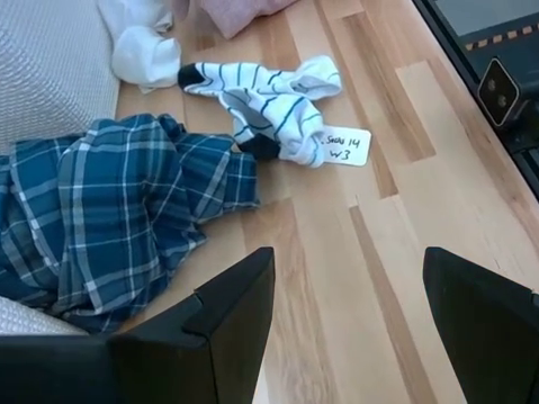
To place the blue plaid garment located at (75, 213) at the paper tag located at (339, 147), the robot would have to move it horizontally to the right in the image.
Toward the blue plaid garment located at (75, 213), the paper tag located at (339, 147) must move in the image in this vertical direction: down.
Pushing the blue plaid garment located at (75, 213) to the paper tag located at (339, 147) moves it, in depth from the camera, farther
